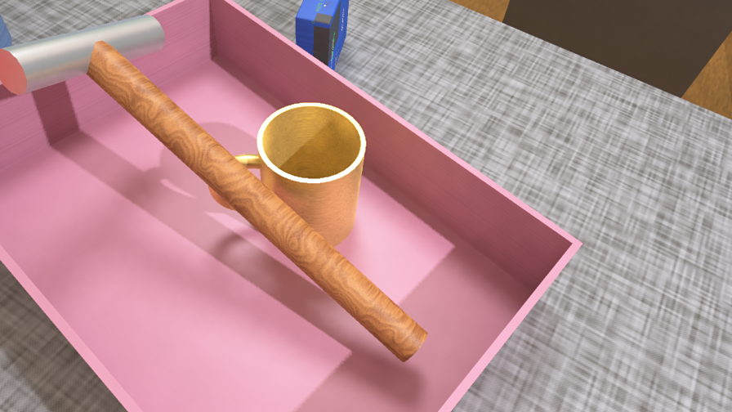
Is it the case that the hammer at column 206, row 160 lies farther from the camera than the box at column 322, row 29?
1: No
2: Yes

1: No

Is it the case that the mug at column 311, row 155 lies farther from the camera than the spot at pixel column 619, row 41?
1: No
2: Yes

1: No

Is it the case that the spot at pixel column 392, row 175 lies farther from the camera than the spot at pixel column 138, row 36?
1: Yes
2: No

1: Yes

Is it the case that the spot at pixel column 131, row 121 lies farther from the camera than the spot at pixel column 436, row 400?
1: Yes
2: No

1: Yes

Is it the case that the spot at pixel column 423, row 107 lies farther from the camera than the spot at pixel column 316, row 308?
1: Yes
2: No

1: Yes

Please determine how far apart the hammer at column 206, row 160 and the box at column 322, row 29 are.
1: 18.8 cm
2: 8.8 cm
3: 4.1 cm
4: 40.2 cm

1: 18.8 cm

